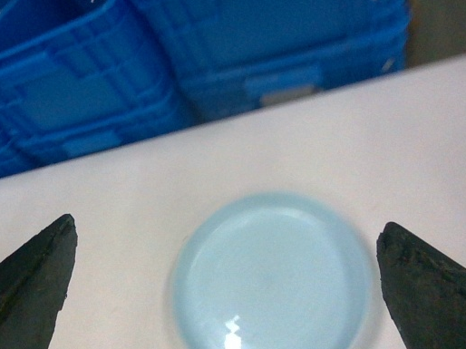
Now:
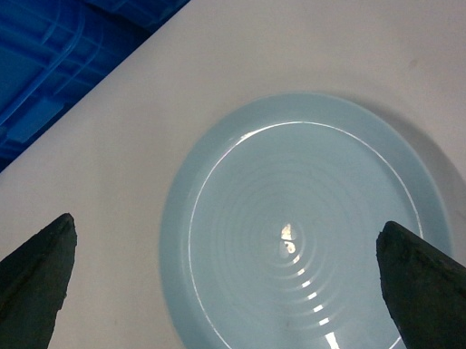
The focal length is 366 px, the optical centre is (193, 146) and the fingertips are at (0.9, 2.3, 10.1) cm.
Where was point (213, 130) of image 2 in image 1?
[238, 202]
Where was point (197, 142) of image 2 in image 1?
[224, 205]
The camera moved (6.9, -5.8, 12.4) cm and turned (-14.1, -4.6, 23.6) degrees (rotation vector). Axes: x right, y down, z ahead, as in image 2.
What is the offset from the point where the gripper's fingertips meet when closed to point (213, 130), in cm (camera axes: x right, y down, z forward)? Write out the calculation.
Same point in image 1: (238, 202)
Lens distortion: small
Without the rotation = (238, 202) rotated by (14.1, 4.6, -23.6) degrees = (268, 85)
Shift in x = 268 - 213 = 55 px
Pixels from centre = 268 - 193 = 75 px
Depth = (focal length · move right - pixels from centre · move ahead) / shift = (366 · 6.9 - 75 · 12.4) / 55 = (2525.4 - 930) / 55 = 1595.4 / 55 = 29.0 cm
Right of the camera = (x - centre x) · depth / focal length = (213 - 193) · 29.0 / 366 = 1.6 cm
Down from the camera = (y - centre y) · depth / focal length = (130 - 146) · 29.0 / 366 = -1.3 cm
Offset = (right, down, depth) - fingertips = (1.6, -1.3, 29.0) - (0.9, 2.3, 10.1) = (0.7, -3.6, 18.9) cm
Between the fingers? no
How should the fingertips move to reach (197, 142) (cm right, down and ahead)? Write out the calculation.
Same point in image 1: (224, 205)
Lens distortion: small
Without the rotation = (224, 205) rotated by (14.1, 4.6, -23.6) degrees = (256, 93)
Shift in x = 256 - 197 = 59 px
Pixels from centre = 256 - 193 = 63 px
Depth = (focal length · move right - pixels from centre · move ahead) / shift = (366 · 6.9 - 63 · 12.4) / 59 = (2525.4 - 781.2) / 59 = 1744.2 / 59 = 29.6 cm
Right of the camera = (x - centre x) · depth / focal length = (197 - 193) · 29.6 / 366 = 0.3 cm
Down from the camera = (y - centre y) · depth / focal length = (142 - 146) · 29.6 / 366 = -0.3 cm
Offset = (right, down, depth) - fingertips = (0.3, -0.3, 29.6) - (0.9, 2.3, 10.1) = (-0.6, -2.6, 19.5) cm
Between the fingers? no
